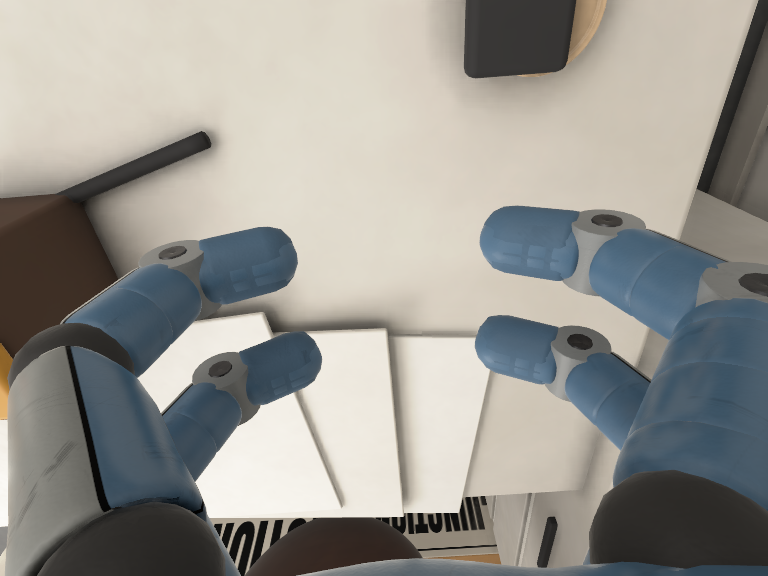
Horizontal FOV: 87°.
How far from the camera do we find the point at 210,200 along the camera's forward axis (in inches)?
16.87

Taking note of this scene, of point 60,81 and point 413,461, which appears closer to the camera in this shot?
point 60,81

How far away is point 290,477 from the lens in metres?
0.635

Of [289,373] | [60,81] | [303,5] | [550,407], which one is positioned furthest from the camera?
[550,407]

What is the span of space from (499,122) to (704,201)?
0.952 m

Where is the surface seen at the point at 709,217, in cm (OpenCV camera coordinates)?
(76.1, -16.5, 95.3)

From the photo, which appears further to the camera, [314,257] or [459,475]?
[459,475]

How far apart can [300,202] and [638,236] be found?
15.00 inches

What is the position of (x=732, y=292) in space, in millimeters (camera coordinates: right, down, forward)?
(58, 1, 68)

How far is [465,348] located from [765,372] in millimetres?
486

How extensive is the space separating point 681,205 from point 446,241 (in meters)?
0.255

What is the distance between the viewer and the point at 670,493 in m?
0.041

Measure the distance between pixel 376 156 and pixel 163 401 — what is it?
0.436m

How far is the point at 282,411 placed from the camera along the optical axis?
55.7cm

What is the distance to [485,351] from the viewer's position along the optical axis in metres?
0.125

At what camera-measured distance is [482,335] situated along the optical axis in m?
0.127

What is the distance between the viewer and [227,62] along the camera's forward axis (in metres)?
0.363

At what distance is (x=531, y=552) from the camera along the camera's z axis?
1055 millimetres

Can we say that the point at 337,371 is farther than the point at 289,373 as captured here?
Yes

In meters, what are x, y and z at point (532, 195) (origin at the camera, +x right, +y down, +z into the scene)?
(0.157, -0.098, 0.432)

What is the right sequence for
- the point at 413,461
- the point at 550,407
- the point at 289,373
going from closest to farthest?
the point at 289,373 < the point at 550,407 < the point at 413,461

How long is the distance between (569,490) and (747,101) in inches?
43.31

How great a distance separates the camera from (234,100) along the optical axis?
0.379 m
